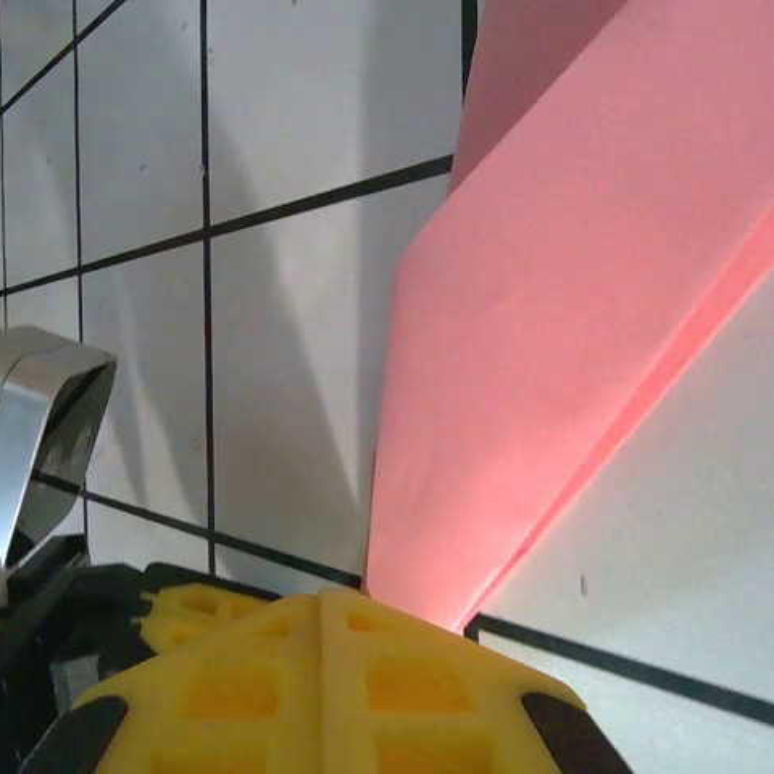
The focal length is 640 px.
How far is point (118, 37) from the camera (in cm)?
24.9
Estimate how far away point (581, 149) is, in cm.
11.2
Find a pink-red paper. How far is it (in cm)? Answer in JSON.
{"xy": [639, 189], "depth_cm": 10.7}
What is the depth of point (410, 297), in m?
0.140
